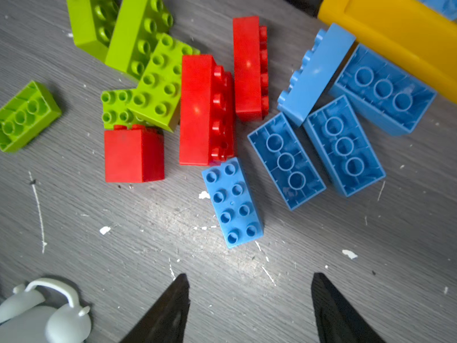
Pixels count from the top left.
1. Would panning the wrist camera slightly right bring the bright yellow plastic bin at pixel 419,50 nearer the image centre?
Yes
2. If you stood in front of the camera looking at it, would the bright yellow plastic bin at pixel 419,50 be on your right?
No
